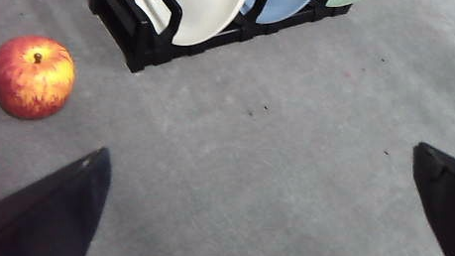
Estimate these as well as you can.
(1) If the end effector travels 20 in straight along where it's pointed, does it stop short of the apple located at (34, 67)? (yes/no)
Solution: No
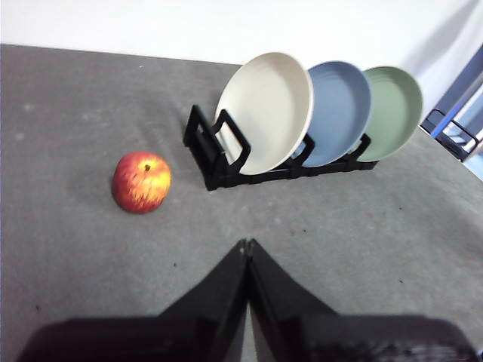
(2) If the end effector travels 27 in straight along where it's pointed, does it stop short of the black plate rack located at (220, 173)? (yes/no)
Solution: No
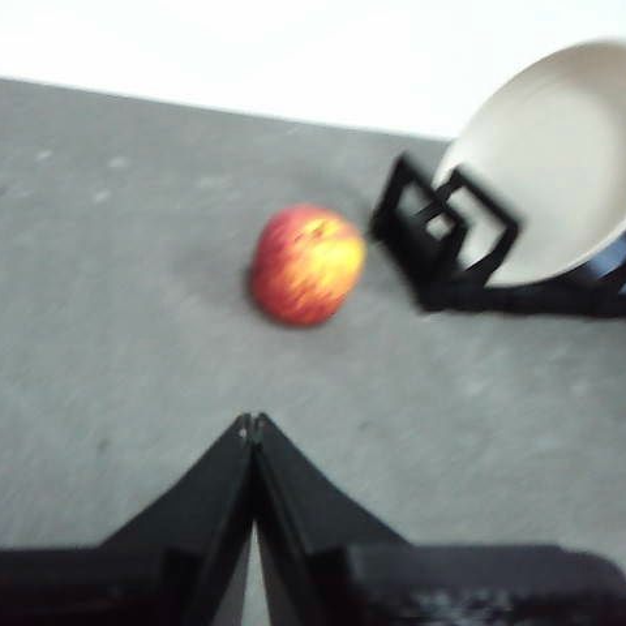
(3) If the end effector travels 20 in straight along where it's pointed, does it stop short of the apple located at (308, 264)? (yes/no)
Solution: No
